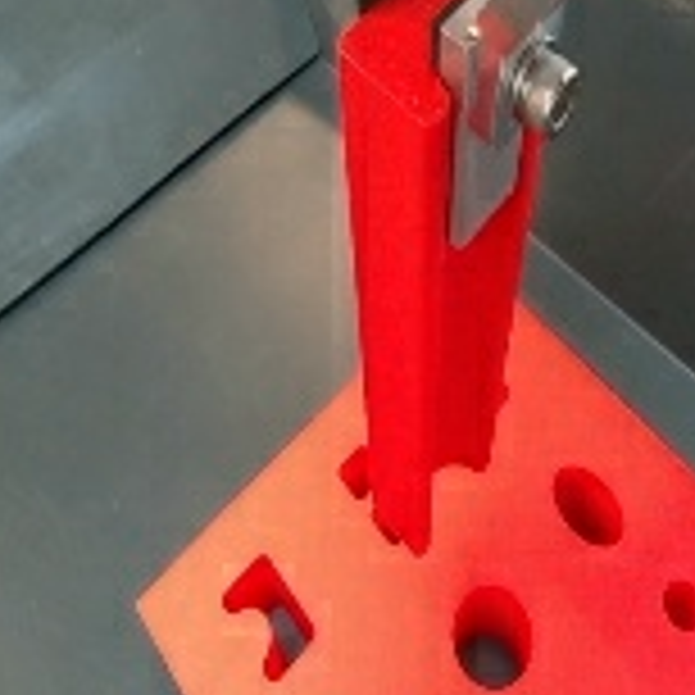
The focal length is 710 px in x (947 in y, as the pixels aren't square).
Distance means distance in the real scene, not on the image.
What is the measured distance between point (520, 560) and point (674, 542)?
7.4cm

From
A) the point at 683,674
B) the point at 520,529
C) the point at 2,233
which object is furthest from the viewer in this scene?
the point at 2,233

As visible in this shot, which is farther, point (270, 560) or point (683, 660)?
point (270, 560)

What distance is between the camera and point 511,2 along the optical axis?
109 mm

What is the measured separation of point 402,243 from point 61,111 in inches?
16.83

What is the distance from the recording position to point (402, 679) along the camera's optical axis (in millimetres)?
314

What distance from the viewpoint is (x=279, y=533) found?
0.350 meters

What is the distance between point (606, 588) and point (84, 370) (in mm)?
330

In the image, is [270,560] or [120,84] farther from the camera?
[120,84]

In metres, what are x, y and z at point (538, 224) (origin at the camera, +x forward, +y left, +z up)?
(0.479, -0.132, 0.063)

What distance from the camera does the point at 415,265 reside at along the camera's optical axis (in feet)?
0.474

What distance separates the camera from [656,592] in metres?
0.319

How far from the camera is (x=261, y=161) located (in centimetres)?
53.7

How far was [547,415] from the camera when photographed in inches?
14.35

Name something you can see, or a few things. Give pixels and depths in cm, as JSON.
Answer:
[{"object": "red board", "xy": [506, 638], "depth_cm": 34.7}]

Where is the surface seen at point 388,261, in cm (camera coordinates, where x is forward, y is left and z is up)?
(14.9, -0.9, 1.4)

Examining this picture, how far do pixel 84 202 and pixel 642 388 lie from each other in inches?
15.25

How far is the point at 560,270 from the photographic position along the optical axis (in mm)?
469
